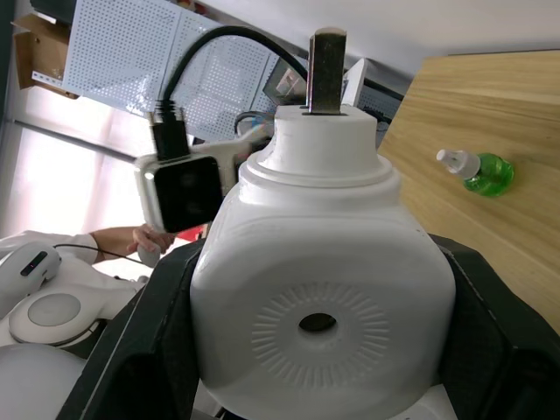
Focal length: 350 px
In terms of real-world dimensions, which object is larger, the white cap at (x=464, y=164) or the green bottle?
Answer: The green bottle.
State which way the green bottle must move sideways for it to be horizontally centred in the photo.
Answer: Left.
